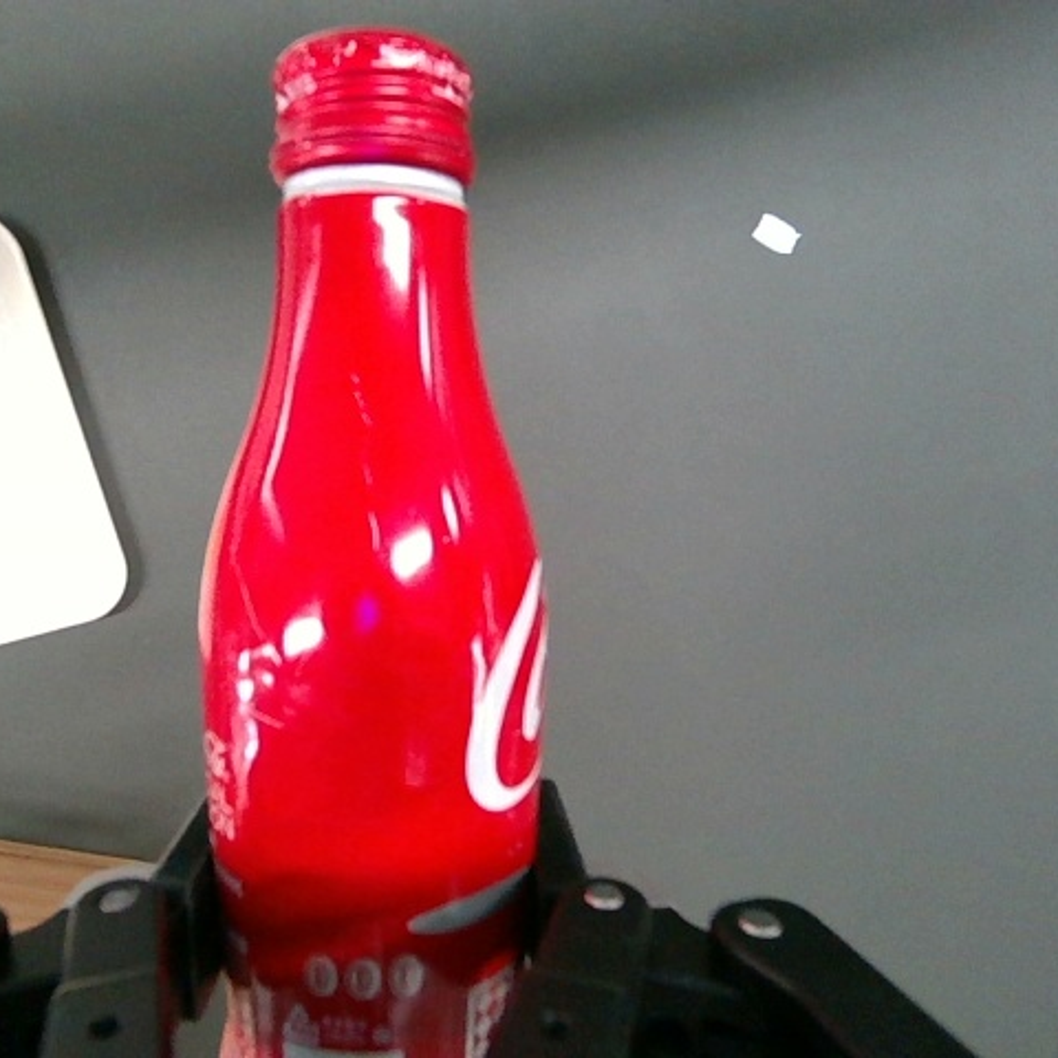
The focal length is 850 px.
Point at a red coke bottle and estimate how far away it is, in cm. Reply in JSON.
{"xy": [375, 633], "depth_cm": 10.3}
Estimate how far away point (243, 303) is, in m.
0.539
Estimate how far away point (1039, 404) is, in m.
0.587
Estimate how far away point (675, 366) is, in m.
0.565
